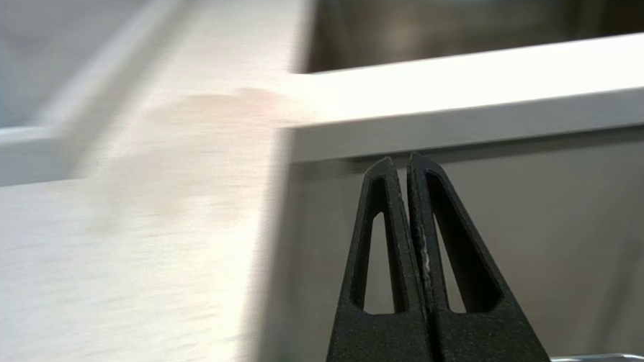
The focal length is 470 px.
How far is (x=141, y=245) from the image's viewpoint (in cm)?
32.8

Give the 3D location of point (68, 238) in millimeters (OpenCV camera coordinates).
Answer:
(-180, 41, 349)

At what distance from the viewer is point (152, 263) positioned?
12.24 inches

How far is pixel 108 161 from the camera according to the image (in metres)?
0.43

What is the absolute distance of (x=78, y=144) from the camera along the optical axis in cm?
40.8

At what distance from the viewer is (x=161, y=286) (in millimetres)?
293

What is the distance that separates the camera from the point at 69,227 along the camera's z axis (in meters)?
0.36

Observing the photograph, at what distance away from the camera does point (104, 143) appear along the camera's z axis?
0.44 metres

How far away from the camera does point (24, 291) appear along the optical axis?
313 millimetres

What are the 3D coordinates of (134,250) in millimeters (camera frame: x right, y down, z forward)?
(-125, 47, 325)

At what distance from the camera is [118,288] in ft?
0.98

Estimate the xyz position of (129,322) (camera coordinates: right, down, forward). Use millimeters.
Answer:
(-109, 81, 276)
